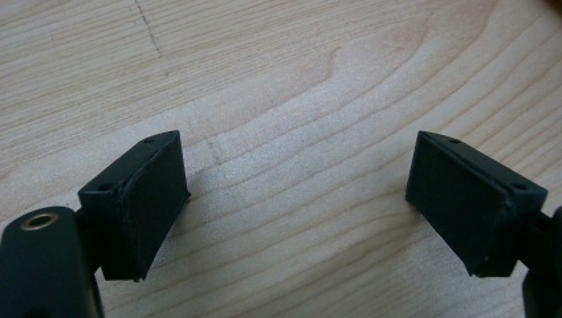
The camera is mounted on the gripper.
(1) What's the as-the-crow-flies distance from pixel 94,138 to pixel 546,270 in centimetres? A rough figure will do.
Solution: 14
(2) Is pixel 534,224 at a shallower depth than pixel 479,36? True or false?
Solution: true
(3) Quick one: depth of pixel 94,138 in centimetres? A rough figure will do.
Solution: 11
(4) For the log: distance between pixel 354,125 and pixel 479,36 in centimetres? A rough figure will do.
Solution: 8
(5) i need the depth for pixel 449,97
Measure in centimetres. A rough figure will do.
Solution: 12
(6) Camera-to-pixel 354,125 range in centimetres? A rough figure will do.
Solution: 12
